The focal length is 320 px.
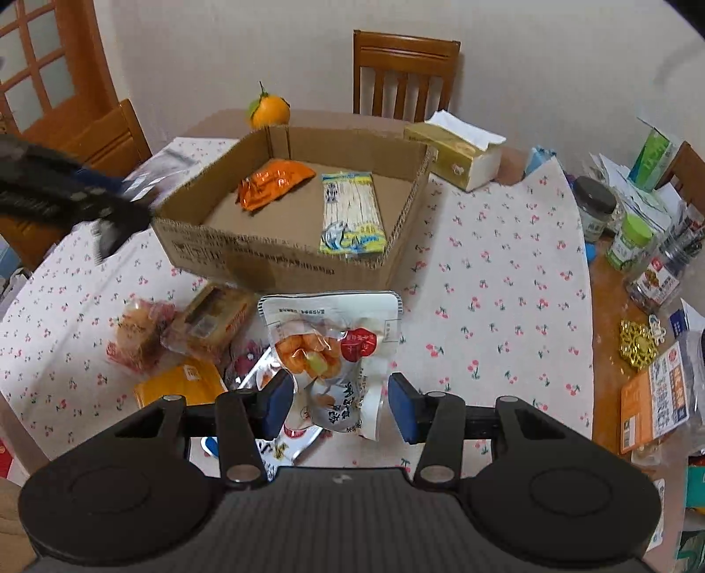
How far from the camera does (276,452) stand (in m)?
0.218

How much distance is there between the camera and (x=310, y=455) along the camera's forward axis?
23.6cm

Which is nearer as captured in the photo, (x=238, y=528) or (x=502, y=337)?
(x=238, y=528)

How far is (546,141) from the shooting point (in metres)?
0.998

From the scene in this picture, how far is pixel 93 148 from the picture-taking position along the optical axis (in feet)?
1.583

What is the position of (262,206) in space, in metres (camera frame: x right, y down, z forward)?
(-0.100, -0.122, 0.400)

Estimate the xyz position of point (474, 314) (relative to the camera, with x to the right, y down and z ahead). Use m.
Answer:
(0.135, 0.013, 0.313)

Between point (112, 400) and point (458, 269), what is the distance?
39.3 cm

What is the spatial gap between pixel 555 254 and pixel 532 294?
0.279 feet

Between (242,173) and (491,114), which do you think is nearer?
(242,173)

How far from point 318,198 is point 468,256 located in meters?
0.202

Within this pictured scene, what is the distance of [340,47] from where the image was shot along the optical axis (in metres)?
1.007

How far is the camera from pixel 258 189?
0.390m

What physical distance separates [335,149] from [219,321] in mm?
304

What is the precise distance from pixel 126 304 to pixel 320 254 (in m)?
0.254

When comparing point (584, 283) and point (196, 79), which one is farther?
point (196, 79)

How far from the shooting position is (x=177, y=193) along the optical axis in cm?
32.9

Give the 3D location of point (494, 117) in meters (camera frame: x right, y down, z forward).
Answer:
(0.594, -0.715, 1.026)

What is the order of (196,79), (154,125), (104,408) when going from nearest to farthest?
(104,408) → (196,79) → (154,125)

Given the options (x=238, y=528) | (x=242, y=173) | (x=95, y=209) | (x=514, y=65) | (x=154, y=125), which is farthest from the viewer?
(x=154, y=125)

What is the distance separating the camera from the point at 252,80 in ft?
4.028

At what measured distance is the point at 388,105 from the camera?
110.4cm

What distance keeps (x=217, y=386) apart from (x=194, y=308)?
0.084 meters
